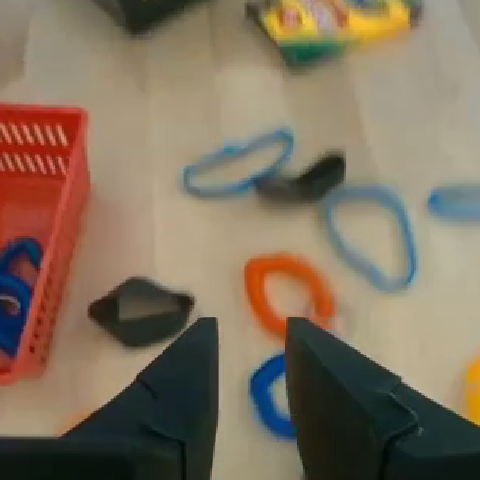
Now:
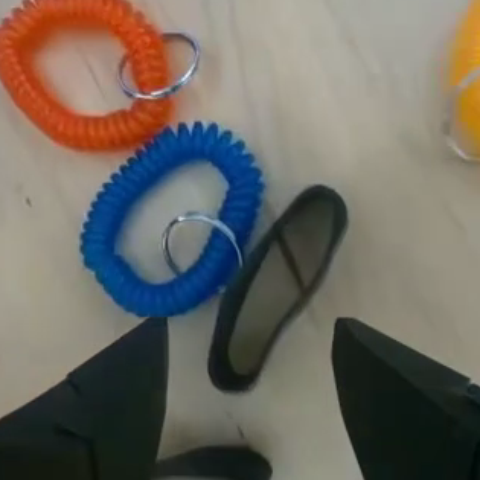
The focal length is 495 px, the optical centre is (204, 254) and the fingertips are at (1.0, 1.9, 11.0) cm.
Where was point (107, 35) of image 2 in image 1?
[306, 285]
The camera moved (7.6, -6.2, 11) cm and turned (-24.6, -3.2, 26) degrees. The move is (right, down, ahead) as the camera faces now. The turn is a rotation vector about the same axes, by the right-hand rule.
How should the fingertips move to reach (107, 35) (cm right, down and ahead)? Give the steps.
Match in image 1: (306, 285)
Lens distortion: small
Without the rotation = (306, 285) rotated by (24.6, 3.2, -26) degrees = (297, 8)
Parallax in x = 297 - 107 = 190 px
Pixels from centre = 297 - 204 = 93 px
Depth = (focal length * move right - pixels from centre * move ahead) / parallax = (495 * 7.6 - 93 * 11) / 190 = (3762 - 1023) / 190 = 2739 / 190 = 14.4 cm
Right of the camera = (x - centre x) * depth / focal length = (107 - 204) * 14.4 / 495 = -2.8 cm
Down from the camera = (y - centre y) * depth / focal length = (35 - 254) * 14.4 / 495 = -6.4 cm
Offset = (right, down, depth) - fingertips = (-2.8, -6.4, 14.4) - (1.0, 1.9, 11.0) = (-3.8, -8.3, 3.4) cm
Between the fingers? no
